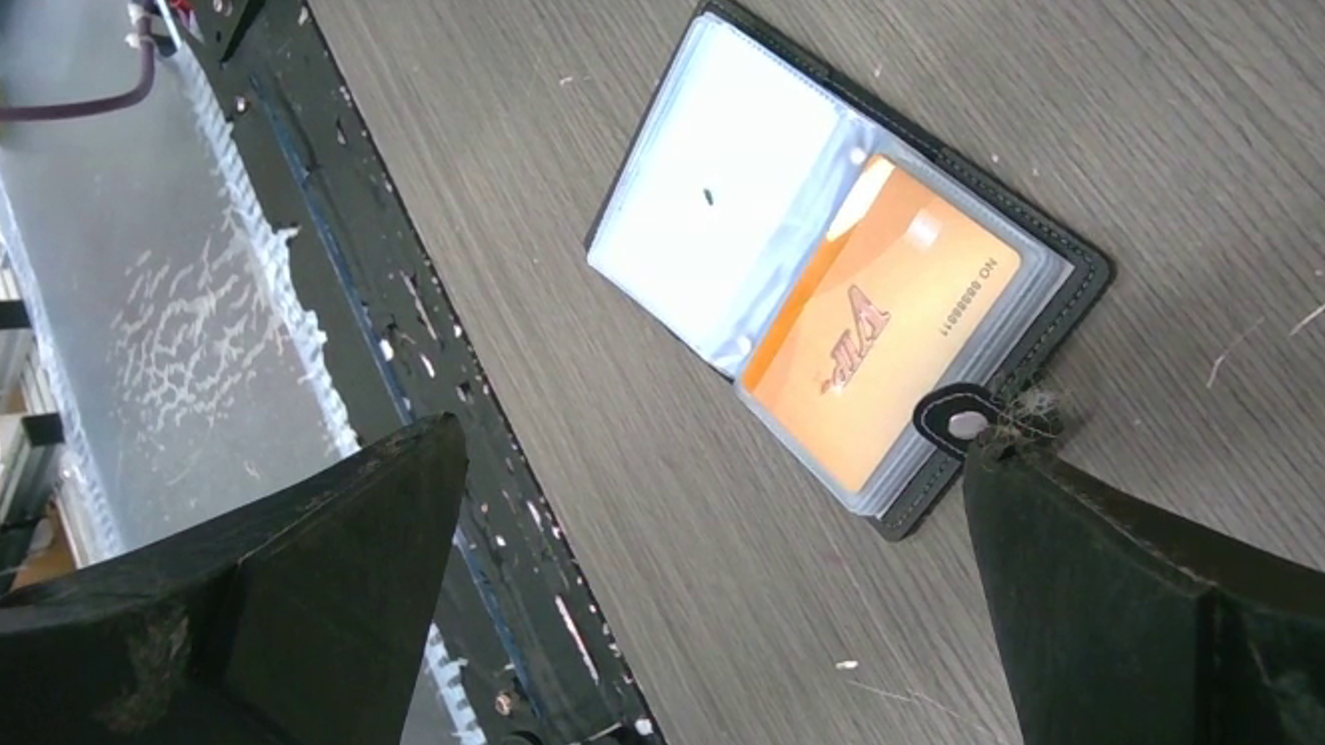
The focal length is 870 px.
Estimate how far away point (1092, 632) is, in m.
0.10
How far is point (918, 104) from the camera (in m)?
0.25
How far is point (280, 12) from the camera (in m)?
0.45
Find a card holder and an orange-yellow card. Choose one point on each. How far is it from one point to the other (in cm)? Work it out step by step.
Card holder: at (792, 204), depth: about 26.3 cm
Orange-yellow card: at (910, 270), depth: about 23.9 cm
Offset in the image plane: about 3.8 cm
Depth offset = 26.3 - 23.9 = 2.4 cm
Total distance = sqrt(offset in the image plane^2 + depth offset^2) = sqrt(3.8^2 + 2.4^2) = 4.5 cm
